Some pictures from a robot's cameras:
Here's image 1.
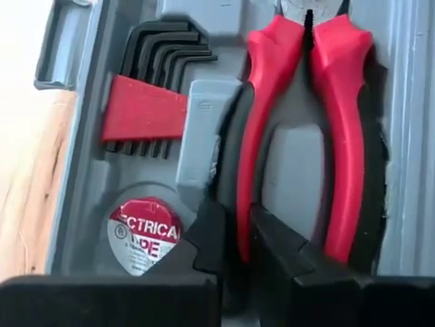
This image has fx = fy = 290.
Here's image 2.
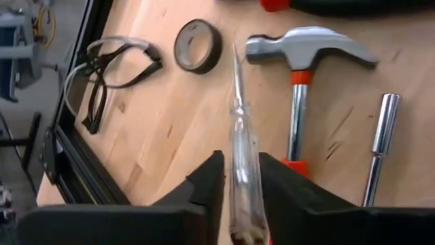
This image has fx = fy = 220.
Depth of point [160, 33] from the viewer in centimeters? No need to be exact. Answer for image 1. 12 centimeters
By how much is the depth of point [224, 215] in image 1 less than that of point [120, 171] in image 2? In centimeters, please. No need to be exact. 16 centimeters
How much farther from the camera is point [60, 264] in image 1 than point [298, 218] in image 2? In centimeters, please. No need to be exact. 4 centimeters
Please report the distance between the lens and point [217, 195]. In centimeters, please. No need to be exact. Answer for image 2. 8 centimeters
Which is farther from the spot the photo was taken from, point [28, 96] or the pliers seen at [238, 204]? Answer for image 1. Point [28, 96]
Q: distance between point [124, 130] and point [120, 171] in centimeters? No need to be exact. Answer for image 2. 5 centimeters
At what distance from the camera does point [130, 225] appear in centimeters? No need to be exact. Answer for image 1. 11 centimeters
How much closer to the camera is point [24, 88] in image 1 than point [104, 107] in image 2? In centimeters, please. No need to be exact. 13 centimeters
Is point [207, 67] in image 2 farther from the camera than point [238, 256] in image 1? Yes
